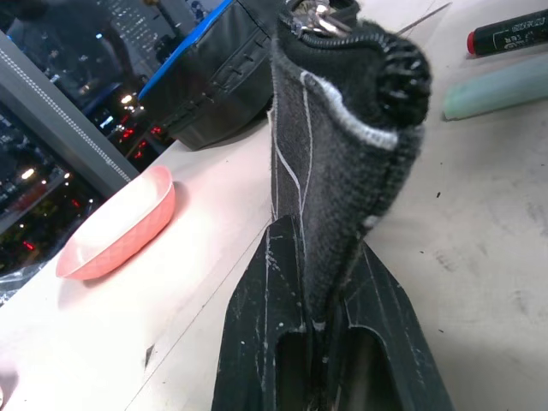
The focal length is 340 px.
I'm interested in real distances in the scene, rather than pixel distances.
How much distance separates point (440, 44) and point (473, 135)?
6.12 inches

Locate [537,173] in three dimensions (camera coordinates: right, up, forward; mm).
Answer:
(115, 15, 145)

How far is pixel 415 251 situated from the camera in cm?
15.2

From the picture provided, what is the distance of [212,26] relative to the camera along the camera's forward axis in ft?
1.152

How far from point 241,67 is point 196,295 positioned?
0.257m

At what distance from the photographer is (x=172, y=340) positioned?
0.210 metres

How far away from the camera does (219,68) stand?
365 mm

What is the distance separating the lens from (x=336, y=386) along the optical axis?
6.3 cm

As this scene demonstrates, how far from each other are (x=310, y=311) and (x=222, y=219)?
9.44 inches

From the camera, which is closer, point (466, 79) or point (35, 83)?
point (466, 79)

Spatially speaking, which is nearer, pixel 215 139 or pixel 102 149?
pixel 215 139

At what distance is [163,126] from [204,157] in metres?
0.087

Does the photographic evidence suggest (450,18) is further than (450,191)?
Yes

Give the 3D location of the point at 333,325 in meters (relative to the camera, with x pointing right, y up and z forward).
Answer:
(0.011, -0.022, 0.061)

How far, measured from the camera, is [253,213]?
27.0 centimetres

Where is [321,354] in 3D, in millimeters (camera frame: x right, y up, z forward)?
(9, -28, 63)

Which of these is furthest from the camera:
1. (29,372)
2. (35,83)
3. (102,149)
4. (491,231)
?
(102,149)

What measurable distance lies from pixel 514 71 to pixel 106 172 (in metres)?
0.775

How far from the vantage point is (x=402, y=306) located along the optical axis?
6.2 centimetres

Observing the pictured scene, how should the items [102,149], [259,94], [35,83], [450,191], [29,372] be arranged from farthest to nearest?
[102,149] > [35,83] > [259,94] > [29,372] > [450,191]

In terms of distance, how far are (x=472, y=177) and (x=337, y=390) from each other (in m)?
0.142

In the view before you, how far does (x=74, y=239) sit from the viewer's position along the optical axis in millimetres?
386

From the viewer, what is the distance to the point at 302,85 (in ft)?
0.208
